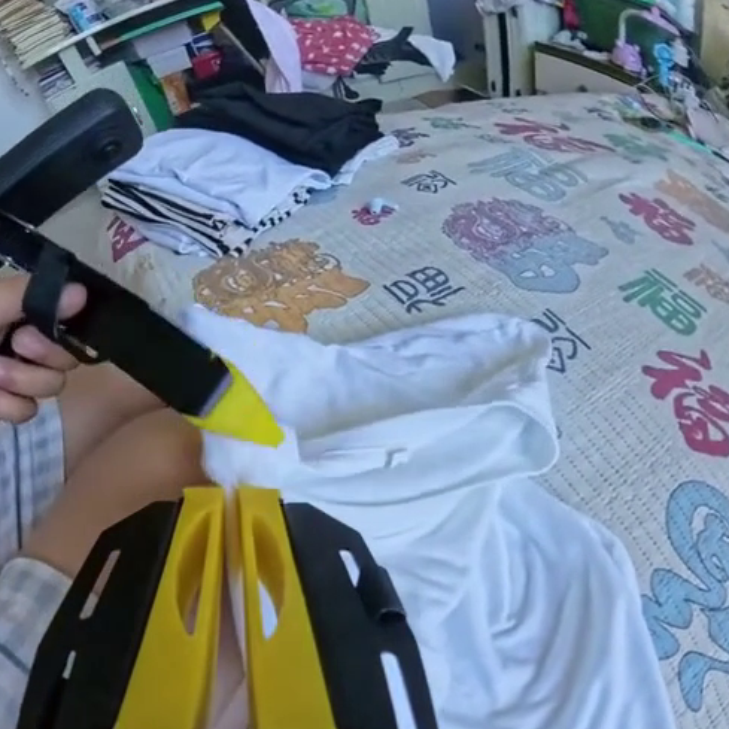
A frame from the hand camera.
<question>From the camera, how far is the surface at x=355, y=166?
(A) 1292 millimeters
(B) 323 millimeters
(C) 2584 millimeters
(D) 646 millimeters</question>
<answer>(D)</answer>
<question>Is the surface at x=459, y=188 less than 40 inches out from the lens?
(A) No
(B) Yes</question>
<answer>(B)</answer>
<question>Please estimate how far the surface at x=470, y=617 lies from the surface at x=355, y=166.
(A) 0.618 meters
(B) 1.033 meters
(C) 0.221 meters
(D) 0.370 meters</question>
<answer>(A)</answer>
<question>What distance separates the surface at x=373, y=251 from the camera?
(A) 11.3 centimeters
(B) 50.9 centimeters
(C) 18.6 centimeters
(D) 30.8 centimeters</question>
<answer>(B)</answer>
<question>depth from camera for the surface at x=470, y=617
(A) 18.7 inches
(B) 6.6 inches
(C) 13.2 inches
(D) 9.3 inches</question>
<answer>(D)</answer>
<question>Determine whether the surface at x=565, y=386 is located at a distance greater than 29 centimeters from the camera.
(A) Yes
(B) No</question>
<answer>(A)</answer>
